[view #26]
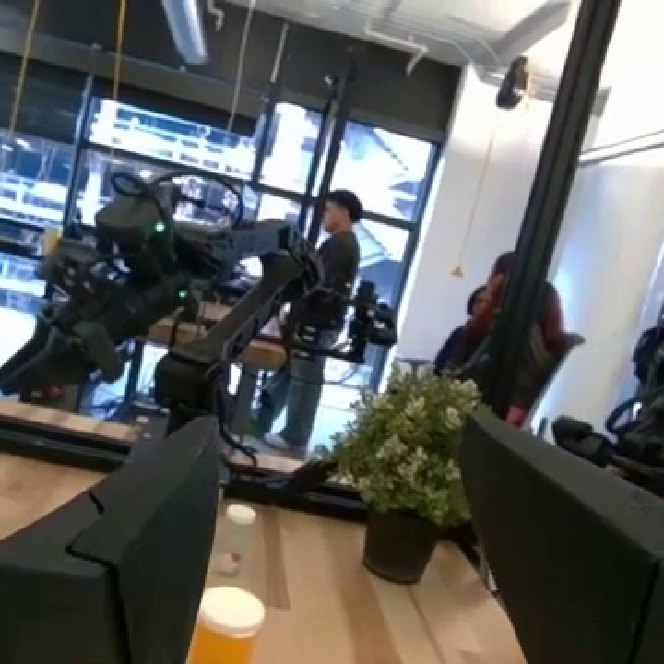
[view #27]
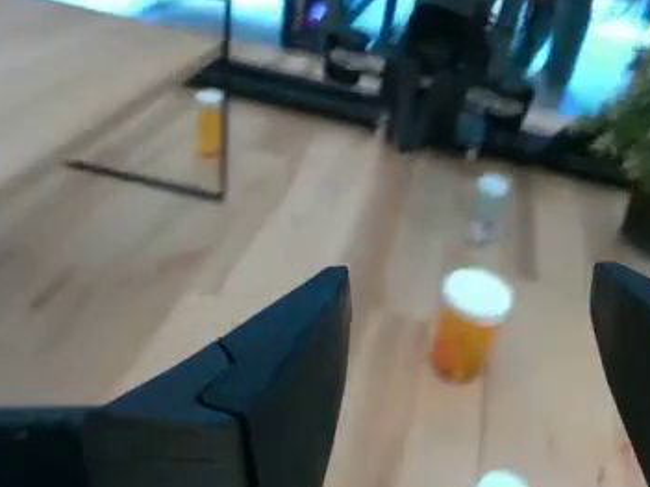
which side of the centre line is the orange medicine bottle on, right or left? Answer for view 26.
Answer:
left
